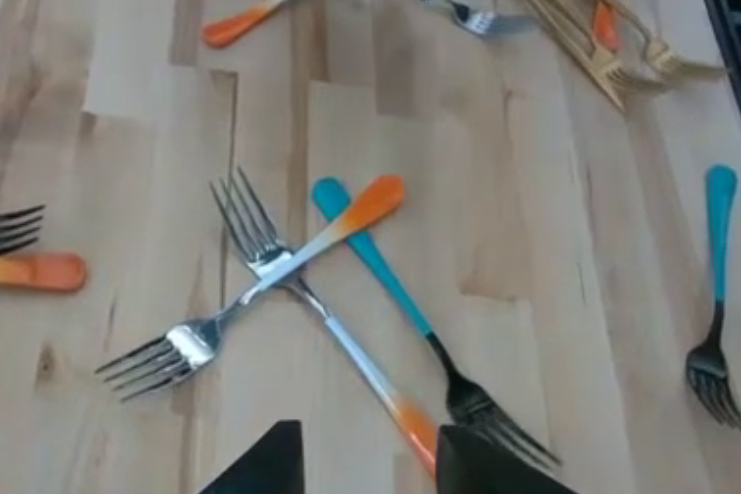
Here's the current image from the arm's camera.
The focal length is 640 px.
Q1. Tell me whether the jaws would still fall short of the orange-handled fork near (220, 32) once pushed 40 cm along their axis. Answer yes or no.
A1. no

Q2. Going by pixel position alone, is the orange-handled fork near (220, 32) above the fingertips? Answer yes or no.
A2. yes

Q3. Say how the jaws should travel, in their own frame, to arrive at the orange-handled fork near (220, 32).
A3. 2.8 in left, then 4.0 in up, then 13.7 in forward

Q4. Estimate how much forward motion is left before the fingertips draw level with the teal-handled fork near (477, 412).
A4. 8.0 in

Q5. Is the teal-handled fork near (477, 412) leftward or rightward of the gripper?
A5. right

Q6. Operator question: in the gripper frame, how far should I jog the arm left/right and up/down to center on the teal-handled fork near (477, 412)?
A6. 2.9 in right, then 3.7 in down

